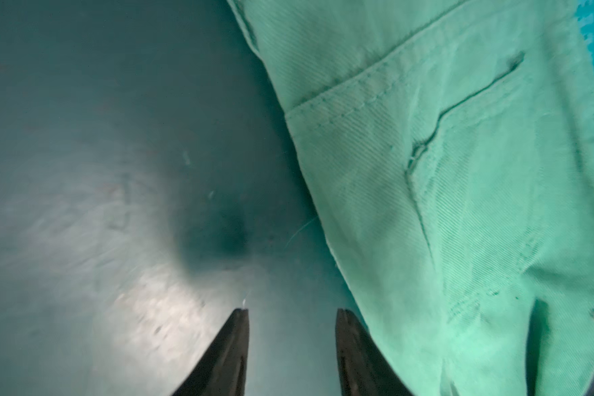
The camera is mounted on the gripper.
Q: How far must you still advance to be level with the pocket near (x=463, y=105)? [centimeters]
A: 5.7cm.
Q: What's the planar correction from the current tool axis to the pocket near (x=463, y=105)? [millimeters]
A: 84mm to the right; 76mm up.
